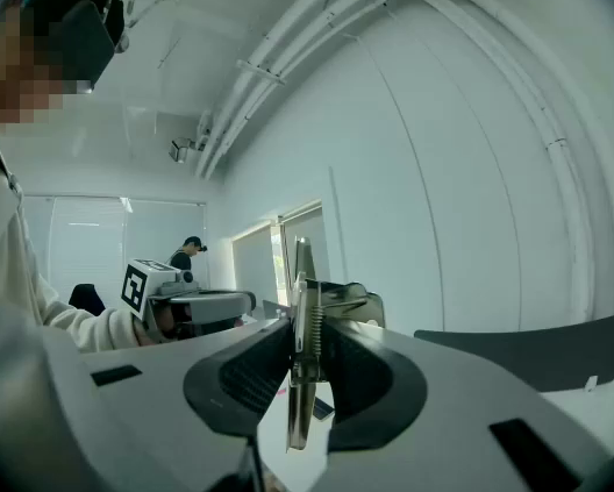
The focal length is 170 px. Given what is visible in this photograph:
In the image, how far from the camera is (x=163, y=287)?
189 mm

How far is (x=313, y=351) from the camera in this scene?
3.75 inches

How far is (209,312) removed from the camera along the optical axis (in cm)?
19.1

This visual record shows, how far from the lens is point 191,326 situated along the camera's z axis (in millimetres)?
196

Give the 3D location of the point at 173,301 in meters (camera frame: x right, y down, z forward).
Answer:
(-0.159, 0.071, 0.179)

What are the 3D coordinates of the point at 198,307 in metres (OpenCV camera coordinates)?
(-0.128, 0.075, 0.185)

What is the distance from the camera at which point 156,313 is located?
0.569 ft

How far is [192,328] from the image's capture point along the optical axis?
198mm

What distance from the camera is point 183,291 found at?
8.33 inches

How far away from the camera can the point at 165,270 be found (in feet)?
0.677

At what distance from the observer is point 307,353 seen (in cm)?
9.5
